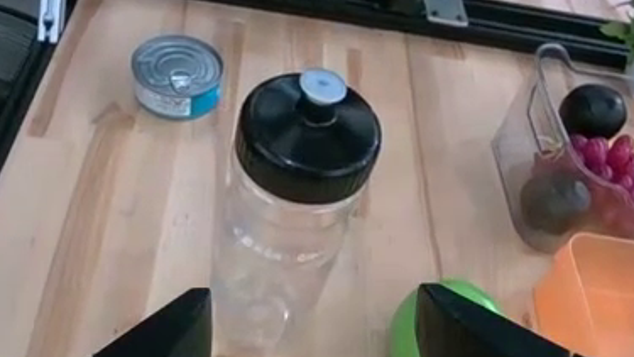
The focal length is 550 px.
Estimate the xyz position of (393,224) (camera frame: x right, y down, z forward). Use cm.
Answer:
(6.6, 4.1, 49.2)

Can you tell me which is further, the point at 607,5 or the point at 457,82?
the point at 607,5

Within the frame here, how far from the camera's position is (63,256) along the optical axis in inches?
15.87

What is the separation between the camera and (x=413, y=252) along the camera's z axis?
1.563 feet

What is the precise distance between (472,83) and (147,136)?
368 millimetres

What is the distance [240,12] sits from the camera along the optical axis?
0.644m

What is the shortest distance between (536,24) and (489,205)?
0.313 metres

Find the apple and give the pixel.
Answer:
(406, 346)

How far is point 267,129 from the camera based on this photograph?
243 mm

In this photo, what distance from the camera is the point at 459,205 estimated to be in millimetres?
522

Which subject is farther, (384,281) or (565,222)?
(565,222)

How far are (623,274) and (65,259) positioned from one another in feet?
1.484

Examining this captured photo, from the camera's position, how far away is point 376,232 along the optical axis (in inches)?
18.95

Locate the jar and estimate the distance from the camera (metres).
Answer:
(303, 212), 0.256 metres

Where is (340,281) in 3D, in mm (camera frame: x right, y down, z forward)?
(18, 83, 442)

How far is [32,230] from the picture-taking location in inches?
16.18

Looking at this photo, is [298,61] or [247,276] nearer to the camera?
[247,276]

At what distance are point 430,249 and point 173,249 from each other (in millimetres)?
219

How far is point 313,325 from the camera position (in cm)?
41.2
